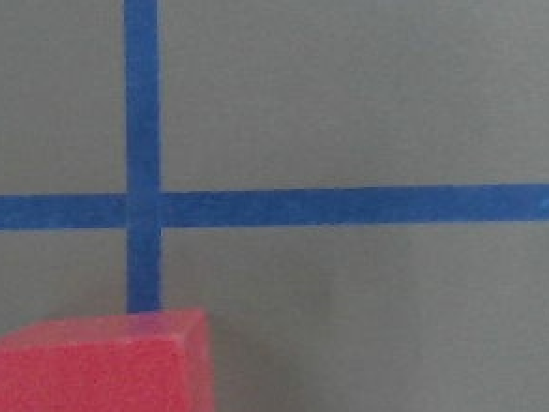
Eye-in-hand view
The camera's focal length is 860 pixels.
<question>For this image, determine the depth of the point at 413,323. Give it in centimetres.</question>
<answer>around 24.5 cm</answer>
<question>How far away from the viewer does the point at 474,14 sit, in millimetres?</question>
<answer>around 243 mm</answer>
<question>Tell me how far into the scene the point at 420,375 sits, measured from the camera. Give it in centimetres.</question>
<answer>around 24.5 cm</answer>
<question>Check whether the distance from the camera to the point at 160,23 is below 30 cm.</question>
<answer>yes</answer>
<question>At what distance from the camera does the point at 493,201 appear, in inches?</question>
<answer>around 9.6 in</answer>
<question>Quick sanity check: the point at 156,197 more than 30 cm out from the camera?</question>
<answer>no</answer>
